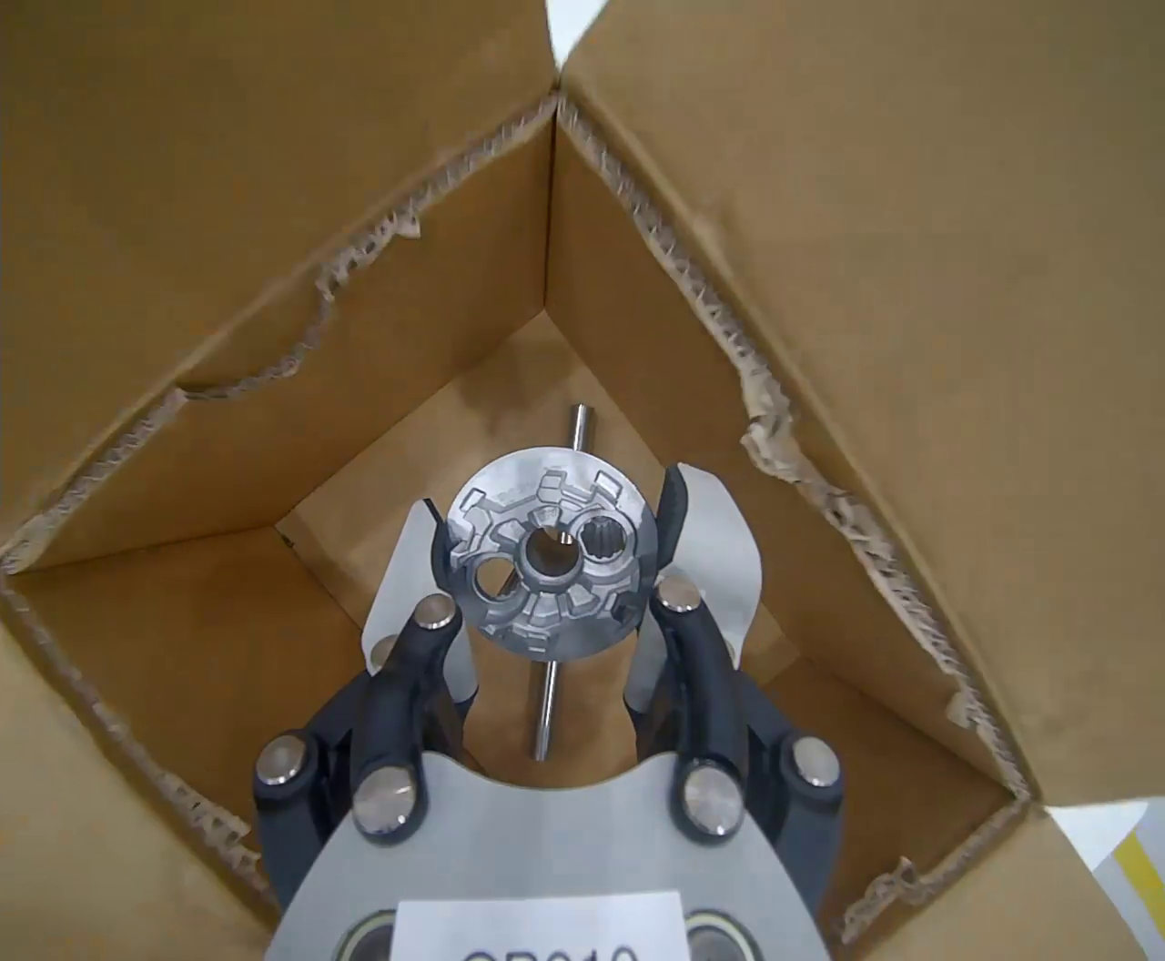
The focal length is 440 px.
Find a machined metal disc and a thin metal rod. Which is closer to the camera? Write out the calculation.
Machined metal disc: pixel (584, 601), depth: about 12.7 cm
Thin metal rod: pixel (545, 720), depth: about 27.6 cm
Depths: 12.7 < 27.6
Answer: machined metal disc
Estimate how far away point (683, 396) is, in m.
0.19
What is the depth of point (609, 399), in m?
0.28
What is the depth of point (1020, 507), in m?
0.12
